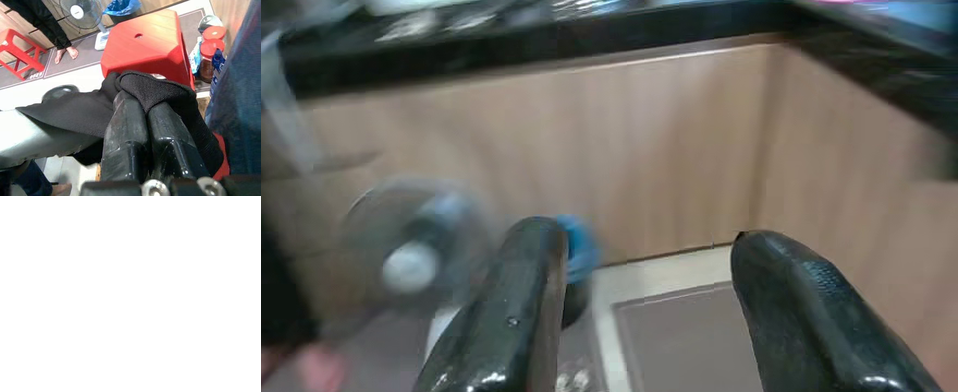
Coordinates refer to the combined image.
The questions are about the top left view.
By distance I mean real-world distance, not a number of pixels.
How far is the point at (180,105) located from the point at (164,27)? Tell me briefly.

roughly 53.1 centimetres

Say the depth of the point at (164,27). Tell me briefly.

That's 54.9 centimetres.

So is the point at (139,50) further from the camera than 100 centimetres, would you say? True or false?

False.

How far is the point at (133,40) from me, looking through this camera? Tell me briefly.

Its depth is about 58.5 centimetres.

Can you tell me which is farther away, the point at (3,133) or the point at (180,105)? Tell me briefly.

The point at (3,133) is farther.

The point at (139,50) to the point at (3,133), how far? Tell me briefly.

Estimated: 43.1 centimetres.

